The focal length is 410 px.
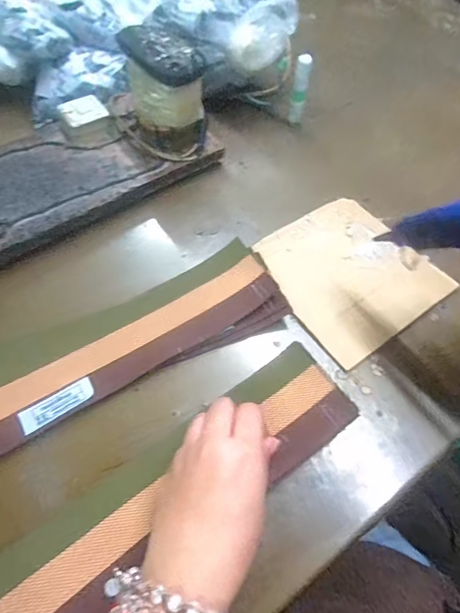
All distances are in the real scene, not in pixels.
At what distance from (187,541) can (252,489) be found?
47 mm

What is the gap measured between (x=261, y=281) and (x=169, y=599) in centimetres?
25.4

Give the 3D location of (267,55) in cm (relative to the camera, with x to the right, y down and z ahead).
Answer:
(4.4, -29.4, 48.4)

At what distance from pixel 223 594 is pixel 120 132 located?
46.1cm

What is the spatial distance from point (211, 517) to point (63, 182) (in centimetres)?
36.4

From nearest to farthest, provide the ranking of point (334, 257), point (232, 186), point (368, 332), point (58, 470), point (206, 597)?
point (206, 597) < point (58, 470) < point (368, 332) < point (334, 257) < point (232, 186)

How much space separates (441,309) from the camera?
0.406 meters

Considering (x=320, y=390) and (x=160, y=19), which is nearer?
(x=320, y=390)

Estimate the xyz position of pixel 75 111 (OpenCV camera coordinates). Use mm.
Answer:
(-175, -220, 468)

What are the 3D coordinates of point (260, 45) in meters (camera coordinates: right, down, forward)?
(0.035, -0.301, 0.477)

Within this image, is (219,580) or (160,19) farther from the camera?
(160,19)

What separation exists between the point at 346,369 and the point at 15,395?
0.916 ft

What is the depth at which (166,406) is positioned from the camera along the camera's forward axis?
1.133 ft

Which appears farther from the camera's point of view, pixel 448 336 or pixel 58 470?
pixel 448 336

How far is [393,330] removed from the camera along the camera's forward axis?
1.264 ft

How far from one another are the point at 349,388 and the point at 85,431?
224mm

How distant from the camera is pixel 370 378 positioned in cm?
36.5

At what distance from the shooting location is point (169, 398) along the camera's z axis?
34.8 centimetres

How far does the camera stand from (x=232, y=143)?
0.535 m

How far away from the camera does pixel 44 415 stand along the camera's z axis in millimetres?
331

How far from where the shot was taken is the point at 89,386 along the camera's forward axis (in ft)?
1.131

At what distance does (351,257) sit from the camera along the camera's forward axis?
1.412ft

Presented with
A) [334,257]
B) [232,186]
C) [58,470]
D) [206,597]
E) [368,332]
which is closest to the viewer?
[206,597]
